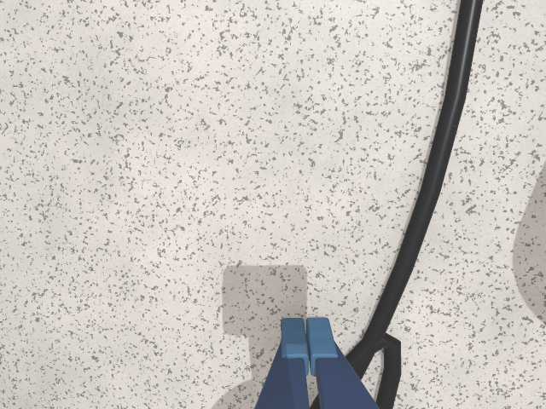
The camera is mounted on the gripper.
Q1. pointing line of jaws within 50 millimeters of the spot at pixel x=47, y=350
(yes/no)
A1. no

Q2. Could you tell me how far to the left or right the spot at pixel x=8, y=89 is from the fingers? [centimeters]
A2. left: 12.6 centimeters

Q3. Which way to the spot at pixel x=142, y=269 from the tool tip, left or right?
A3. left

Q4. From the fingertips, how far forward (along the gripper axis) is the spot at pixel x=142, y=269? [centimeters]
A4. about 1.5 centimeters

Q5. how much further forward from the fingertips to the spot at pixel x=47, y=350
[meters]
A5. about 0.015 meters

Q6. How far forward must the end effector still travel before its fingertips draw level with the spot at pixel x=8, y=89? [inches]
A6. about 1.3 inches

